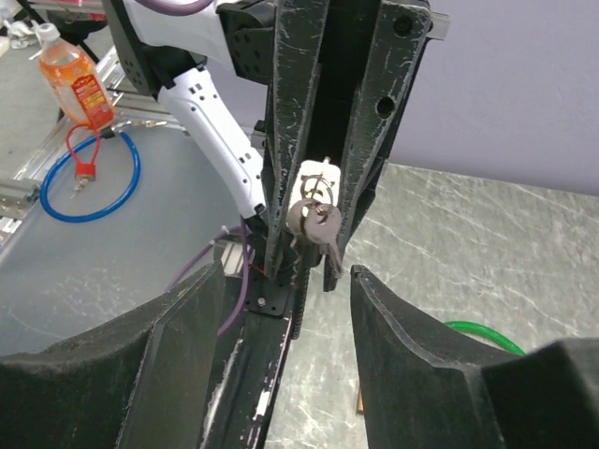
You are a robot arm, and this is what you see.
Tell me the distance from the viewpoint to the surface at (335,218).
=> 14.4 centimetres from the camera.
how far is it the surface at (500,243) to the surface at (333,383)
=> It's about 36.5 centimetres.
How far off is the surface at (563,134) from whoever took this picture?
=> 68.8 centimetres, roughly.
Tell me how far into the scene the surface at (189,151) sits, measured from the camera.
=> Depth: 80.4 centimetres.
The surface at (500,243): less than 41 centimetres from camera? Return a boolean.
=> false
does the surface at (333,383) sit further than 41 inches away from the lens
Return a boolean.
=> false
